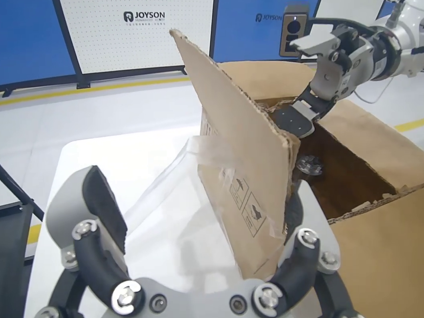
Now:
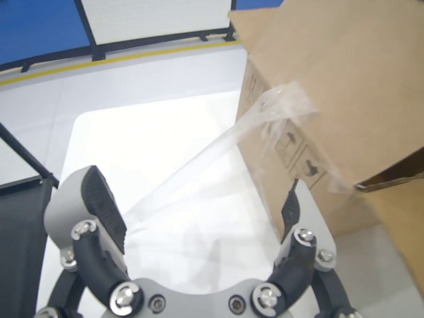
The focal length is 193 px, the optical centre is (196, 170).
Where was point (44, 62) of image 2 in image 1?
[28, 88]
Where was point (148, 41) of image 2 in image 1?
[133, 72]
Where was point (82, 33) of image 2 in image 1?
[68, 62]
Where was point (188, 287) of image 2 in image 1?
hidden
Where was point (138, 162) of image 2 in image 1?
[123, 188]
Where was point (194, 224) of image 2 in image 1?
[174, 244]
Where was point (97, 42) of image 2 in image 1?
[83, 71]
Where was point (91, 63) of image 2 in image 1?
[76, 91]
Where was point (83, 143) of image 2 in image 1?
[70, 171]
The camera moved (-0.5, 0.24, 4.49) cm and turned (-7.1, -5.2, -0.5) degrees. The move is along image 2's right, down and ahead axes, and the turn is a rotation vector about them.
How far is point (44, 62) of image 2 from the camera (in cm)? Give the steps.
Same point in image 1: (28, 88)
Lens distortion: too large to triangulate
Estimated depth: about 187.0 cm
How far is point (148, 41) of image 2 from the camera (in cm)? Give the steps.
Same point in image 1: (133, 72)
Lens distortion: small
Without the rotation = (133, 72) rotated by (7.1, 5.2, 0.5) degrees = (149, 42)
Shift in x = 149 - 148 = 1 px, too small to triangulate
Estimated depth: about 196.9 cm
